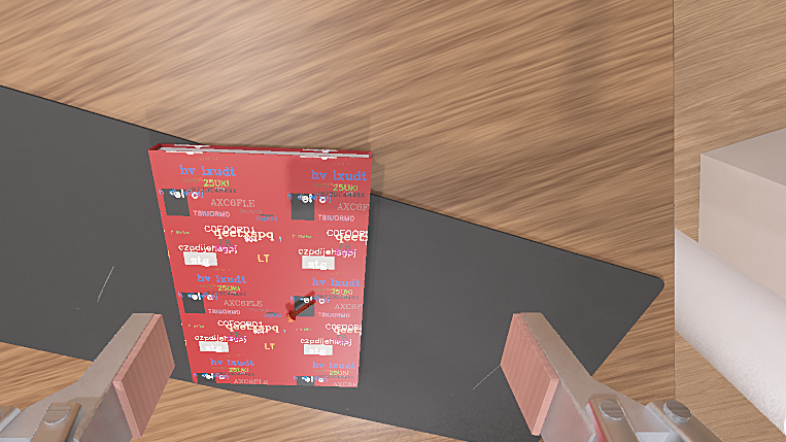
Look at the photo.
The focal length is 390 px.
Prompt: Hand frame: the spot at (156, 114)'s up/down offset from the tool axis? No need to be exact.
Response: Target offset 4 cm up.

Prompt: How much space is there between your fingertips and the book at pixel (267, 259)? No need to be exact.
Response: Something like 14 cm.

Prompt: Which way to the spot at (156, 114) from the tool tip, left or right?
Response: Left, I think.

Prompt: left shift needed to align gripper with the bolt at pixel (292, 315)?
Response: yes

